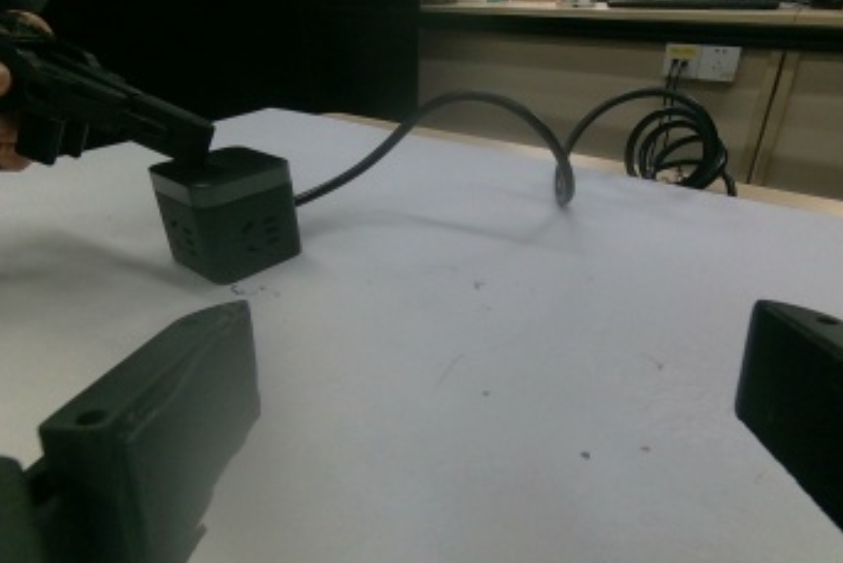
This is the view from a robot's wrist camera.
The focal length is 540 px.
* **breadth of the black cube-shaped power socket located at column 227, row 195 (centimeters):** 7.2
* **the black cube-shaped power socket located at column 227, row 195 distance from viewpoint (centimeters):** 27.4
